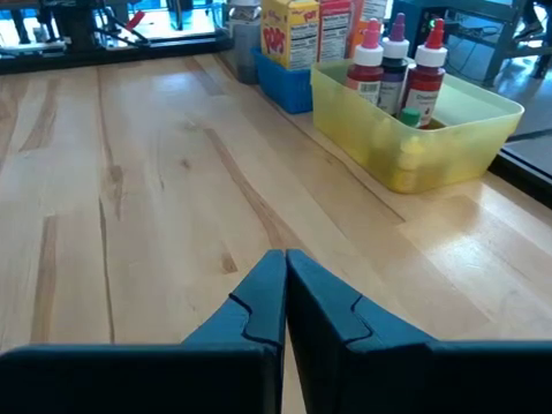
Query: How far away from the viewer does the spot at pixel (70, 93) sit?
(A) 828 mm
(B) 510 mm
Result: (B)
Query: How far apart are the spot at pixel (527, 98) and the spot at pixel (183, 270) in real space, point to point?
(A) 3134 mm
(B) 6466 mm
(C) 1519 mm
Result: (A)
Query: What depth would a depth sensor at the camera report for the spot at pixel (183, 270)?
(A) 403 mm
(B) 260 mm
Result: (B)
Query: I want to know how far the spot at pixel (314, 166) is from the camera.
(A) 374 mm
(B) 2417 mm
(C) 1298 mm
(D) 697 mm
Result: (A)
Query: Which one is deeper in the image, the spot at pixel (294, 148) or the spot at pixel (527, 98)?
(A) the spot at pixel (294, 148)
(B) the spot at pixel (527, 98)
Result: (B)
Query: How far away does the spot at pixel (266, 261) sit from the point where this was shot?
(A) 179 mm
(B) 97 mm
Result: (B)
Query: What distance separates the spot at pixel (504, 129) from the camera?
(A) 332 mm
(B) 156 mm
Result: (A)
